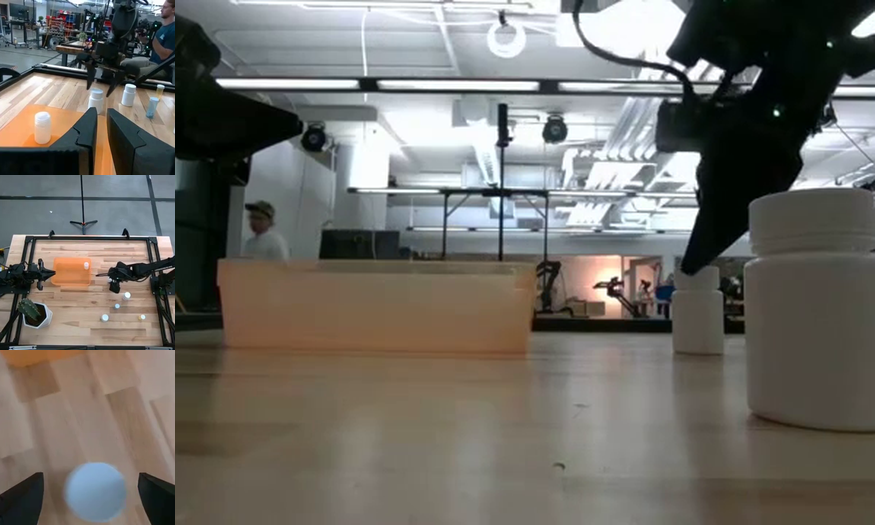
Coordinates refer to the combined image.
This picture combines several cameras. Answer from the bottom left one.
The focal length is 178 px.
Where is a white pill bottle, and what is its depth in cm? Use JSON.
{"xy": [95, 491], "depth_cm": 10.6}
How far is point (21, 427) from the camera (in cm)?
18.1
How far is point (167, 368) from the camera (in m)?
0.202
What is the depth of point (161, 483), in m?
0.088
